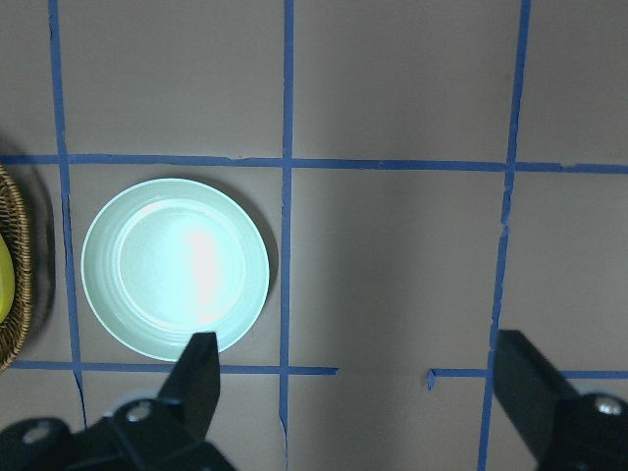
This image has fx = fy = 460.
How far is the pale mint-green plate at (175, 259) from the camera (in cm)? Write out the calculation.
Real size ~ 19.8 cm
Edges: (83, 287), (265, 249)
Size in pixels = sqrt((265 - 83)**2 + (287 - 249)**2) = 186 px
Depth = focal length * real size / size in pixels = 460 * 19.8 / 186 = 49.0 cm
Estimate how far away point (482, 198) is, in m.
0.496
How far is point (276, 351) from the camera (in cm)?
52.6
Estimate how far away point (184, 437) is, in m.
0.089
